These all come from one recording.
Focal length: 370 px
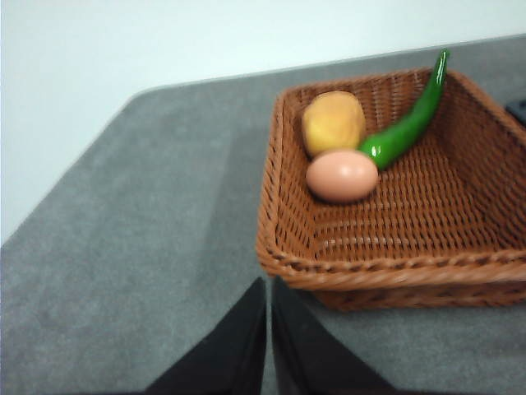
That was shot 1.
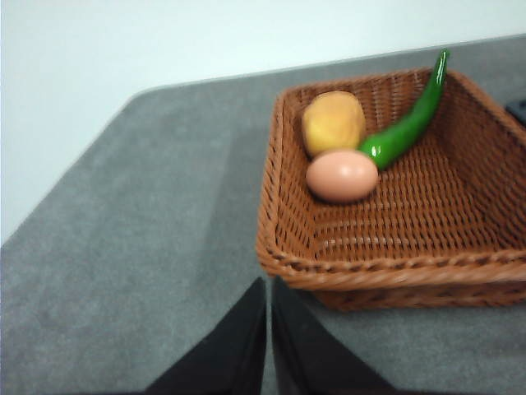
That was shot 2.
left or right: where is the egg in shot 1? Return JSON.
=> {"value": "right"}
